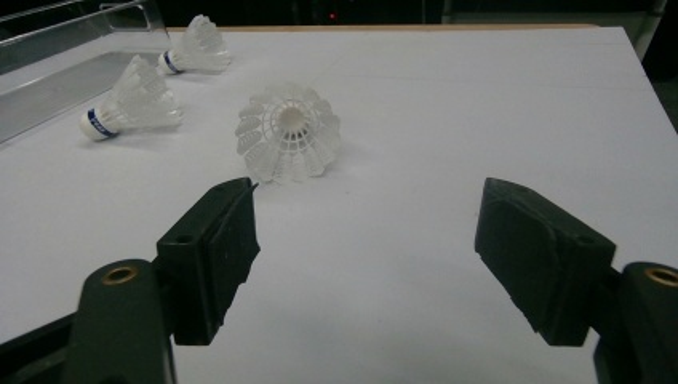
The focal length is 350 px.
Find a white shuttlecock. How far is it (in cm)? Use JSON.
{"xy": [288, 128], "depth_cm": 22.8}
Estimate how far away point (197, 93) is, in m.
0.362
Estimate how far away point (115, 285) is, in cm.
6.3
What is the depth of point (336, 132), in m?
0.219
